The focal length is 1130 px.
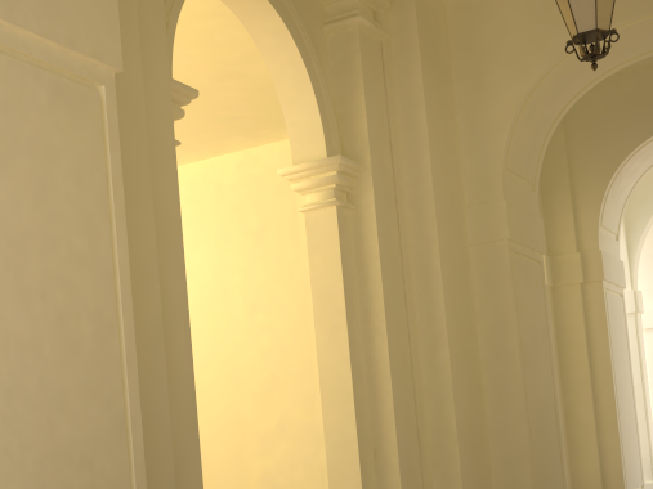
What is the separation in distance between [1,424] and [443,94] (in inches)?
338

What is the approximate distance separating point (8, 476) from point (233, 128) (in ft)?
44.7

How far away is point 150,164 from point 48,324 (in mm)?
2636

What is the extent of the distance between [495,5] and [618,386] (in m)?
6.33

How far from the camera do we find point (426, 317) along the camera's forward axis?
11783mm

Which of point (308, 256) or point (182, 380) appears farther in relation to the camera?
point (308, 256)

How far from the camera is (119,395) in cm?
575

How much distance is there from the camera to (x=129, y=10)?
24.2 feet

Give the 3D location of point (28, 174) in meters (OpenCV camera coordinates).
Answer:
(-1.43, -0.34, 5.42)

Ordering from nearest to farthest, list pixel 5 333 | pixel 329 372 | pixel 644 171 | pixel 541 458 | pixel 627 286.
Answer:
pixel 5 333 < pixel 329 372 < pixel 541 458 < pixel 644 171 < pixel 627 286

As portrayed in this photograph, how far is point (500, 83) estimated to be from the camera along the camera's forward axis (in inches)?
506

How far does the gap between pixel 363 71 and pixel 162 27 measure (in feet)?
12.2

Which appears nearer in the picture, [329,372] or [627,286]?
[329,372]

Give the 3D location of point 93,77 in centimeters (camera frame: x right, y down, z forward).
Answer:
(-124, -88, 605)

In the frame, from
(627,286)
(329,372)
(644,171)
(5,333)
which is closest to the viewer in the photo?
(5,333)

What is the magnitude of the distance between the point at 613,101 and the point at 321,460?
319 inches

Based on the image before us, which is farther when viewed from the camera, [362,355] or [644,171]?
[644,171]

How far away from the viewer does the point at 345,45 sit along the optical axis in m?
11.7

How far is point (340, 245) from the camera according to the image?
437 inches

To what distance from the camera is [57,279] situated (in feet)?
17.9

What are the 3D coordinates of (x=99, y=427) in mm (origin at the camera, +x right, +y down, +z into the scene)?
(-1139, 918, 5552)

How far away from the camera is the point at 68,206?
223 inches

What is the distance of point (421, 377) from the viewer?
11.7 meters
